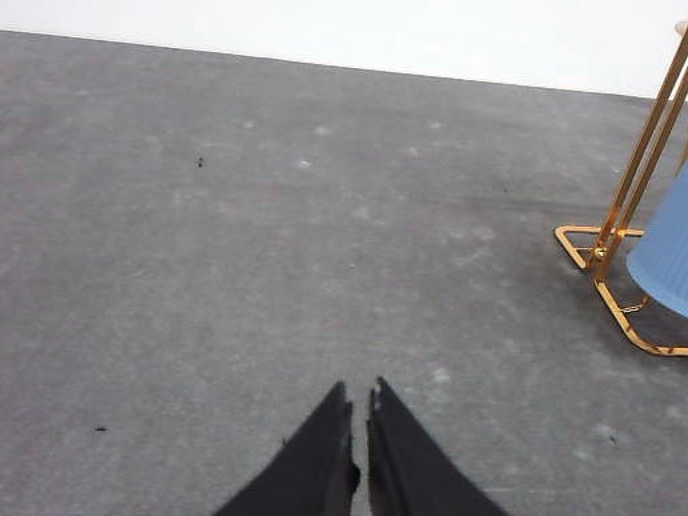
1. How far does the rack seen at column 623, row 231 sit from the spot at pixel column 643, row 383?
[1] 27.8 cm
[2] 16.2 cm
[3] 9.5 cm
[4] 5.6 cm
[3] 9.5 cm
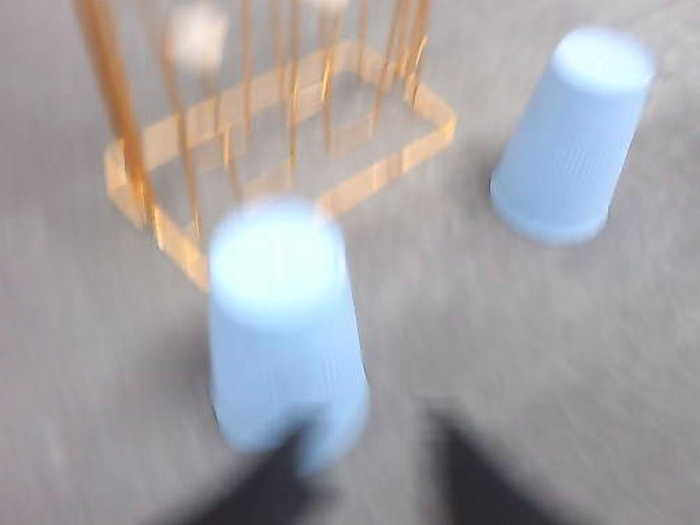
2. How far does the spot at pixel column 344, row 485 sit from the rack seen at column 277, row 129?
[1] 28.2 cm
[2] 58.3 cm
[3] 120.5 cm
[1] 28.2 cm
